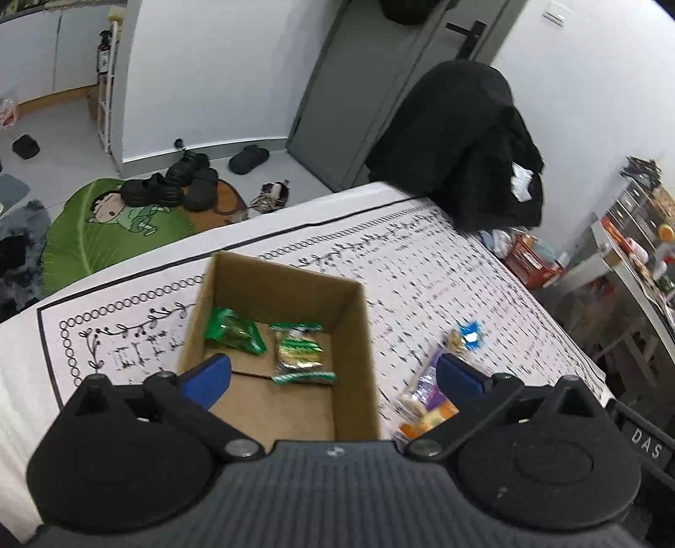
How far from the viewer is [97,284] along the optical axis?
0.917 ft

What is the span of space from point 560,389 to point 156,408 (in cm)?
12.2

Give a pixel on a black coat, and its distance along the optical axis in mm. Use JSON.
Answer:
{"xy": [464, 147], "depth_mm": 549}

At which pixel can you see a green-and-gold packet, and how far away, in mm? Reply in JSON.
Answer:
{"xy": [300, 354], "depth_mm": 302}

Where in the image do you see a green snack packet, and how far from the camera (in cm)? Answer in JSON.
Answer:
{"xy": [234, 331], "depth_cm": 28.5}

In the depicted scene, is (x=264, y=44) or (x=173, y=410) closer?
(x=173, y=410)

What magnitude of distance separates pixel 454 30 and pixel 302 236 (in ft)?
3.38

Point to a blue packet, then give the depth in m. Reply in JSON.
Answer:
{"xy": [470, 333], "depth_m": 0.427}

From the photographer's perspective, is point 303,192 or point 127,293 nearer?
point 127,293

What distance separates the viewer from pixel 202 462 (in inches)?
2.04

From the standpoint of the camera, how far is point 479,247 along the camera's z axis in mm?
624

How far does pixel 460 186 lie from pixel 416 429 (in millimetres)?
497

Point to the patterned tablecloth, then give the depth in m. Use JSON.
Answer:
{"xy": [422, 261], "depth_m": 0.520}

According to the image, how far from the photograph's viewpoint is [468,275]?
1.782 feet

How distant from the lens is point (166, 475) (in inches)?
1.79

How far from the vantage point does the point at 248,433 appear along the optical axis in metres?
0.25

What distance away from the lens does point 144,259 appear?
32.9cm

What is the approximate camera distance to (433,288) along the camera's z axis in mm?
486

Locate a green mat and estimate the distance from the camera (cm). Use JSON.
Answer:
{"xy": [126, 223], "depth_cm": 86.3}

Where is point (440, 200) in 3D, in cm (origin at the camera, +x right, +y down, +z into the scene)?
(23.6, -18.2, 65.5)

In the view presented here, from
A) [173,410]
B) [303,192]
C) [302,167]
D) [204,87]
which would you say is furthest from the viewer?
[302,167]

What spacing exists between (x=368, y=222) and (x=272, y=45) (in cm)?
104.7

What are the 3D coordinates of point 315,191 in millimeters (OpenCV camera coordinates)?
(-85, -411, 1394)
